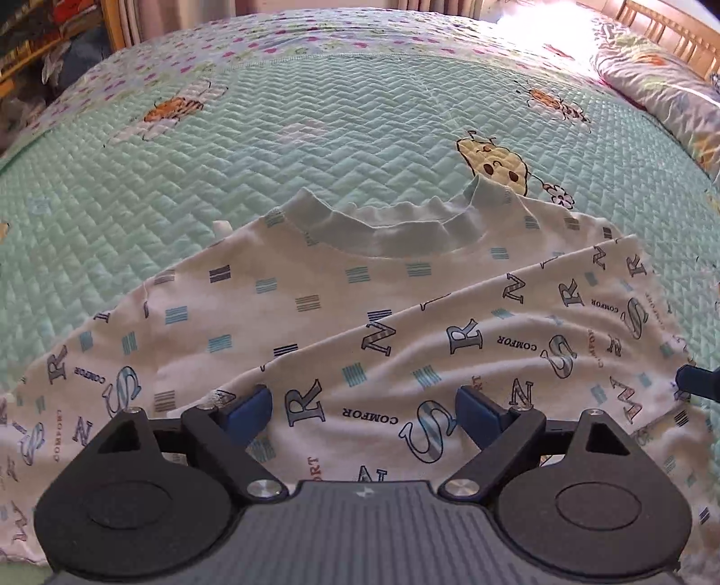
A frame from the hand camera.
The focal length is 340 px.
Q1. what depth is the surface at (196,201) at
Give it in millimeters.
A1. 228

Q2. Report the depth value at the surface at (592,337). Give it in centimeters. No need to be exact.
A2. 18

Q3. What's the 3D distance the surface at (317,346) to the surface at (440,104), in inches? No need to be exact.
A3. 13

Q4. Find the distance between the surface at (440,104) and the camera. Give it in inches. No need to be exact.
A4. 13

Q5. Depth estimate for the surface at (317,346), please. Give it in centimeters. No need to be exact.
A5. 16

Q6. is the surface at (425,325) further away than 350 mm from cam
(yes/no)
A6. No

